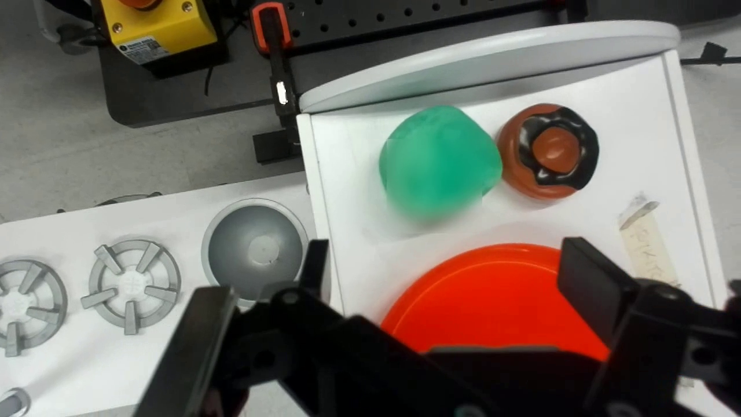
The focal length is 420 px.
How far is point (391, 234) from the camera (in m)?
0.276
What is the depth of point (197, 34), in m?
0.344
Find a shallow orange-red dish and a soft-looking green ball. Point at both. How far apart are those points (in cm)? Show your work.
Shallow orange-red dish: pixel (484, 302), depth ≈ 27.0 cm
Soft-looking green ball: pixel (441, 160), depth ≈ 21.9 cm
Offset across the image ≈ 9.2 cm
Depth offset = 27.0 − 21.9 = 5.1 cm
Straight-line distance = √(offset across the image² + depth offset²) = √(9.2² + 5.1²) = 10.5 cm
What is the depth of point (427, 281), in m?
0.265
